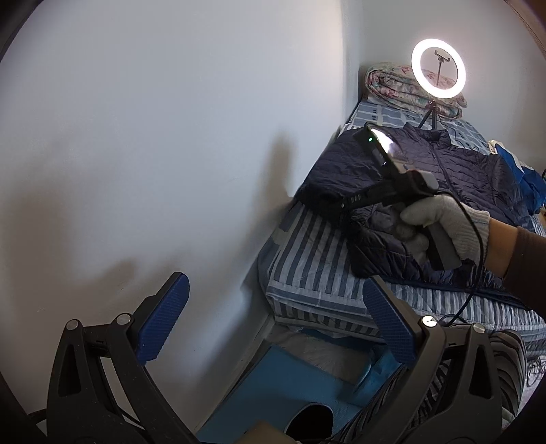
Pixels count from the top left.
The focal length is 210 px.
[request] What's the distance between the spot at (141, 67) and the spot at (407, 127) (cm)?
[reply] Around 91 centimeters.
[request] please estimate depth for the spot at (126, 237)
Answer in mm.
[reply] Around 136 millimeters.
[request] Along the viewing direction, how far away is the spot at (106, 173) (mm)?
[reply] Around 109 millimeters.
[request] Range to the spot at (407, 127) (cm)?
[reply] Around 69 centimeters.
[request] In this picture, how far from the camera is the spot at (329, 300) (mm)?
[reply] Around 297 millimeters.
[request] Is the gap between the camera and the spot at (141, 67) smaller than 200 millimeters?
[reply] Yes.
